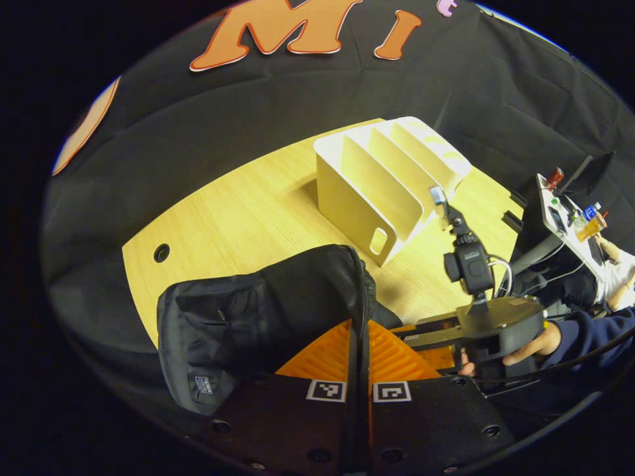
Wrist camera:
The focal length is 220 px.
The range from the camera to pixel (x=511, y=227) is 19.1 inches.
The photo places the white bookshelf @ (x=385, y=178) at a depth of 14.7 inches.
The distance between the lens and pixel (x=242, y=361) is 10.1 inches.
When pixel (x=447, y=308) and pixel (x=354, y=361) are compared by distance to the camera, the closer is pixel (x=354, y=361).
